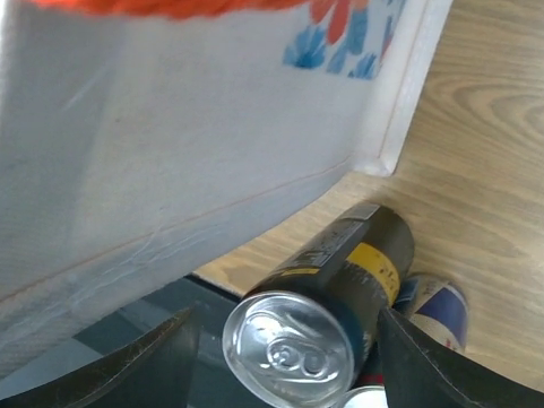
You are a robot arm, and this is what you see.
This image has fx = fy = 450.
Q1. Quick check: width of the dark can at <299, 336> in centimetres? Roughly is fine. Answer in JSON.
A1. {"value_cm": 5}

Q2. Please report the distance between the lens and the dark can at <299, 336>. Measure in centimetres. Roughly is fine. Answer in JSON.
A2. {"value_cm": 17}

